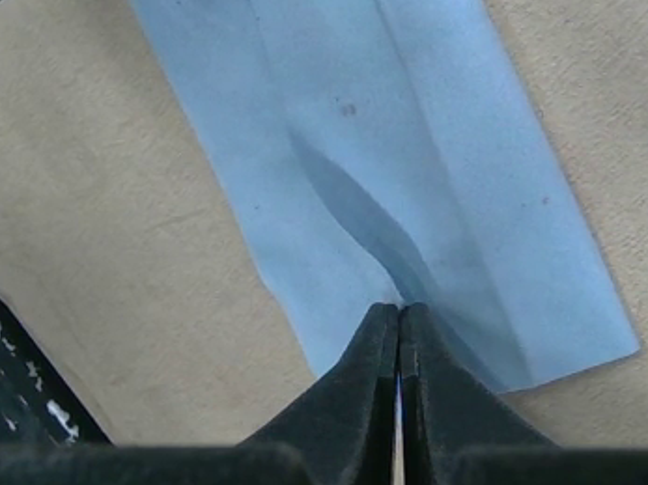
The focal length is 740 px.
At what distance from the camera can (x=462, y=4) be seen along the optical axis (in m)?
0.140

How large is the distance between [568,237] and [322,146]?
0.186ft

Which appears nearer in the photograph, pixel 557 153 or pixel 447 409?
pixel 447 409

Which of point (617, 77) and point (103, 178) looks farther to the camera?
point (103, 178)

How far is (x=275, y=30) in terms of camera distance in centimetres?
16.2

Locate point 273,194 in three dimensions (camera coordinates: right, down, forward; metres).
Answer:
(-0.011, -0.011, 0.172)

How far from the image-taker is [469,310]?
0.492ft

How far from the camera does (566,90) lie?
135mm

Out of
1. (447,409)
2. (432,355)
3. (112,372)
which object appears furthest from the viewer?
(112,372)

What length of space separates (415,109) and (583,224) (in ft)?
0.135

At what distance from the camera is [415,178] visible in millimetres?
152

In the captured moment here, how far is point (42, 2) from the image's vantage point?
7.71 inches

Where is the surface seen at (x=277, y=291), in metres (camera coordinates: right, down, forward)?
(-0.011, 0.012, 0.177)

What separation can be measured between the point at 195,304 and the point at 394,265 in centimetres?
5.9

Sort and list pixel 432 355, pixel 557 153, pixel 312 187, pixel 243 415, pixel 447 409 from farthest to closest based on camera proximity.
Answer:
pixel 243 415 > pixel 312 187 > pixel 557 153 > pixel 432 355 > pixel 447 409

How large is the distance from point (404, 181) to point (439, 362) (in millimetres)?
55

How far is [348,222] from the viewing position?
16.2 centimetres

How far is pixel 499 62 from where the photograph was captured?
13.9 centimetres

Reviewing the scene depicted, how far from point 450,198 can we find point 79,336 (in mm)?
121

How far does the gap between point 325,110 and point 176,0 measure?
0.047 meters

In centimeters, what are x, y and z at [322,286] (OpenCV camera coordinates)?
(0.0, 1.0, 17.0)

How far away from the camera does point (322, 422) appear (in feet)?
0.283

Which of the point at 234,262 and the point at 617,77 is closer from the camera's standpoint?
the point at 617,77
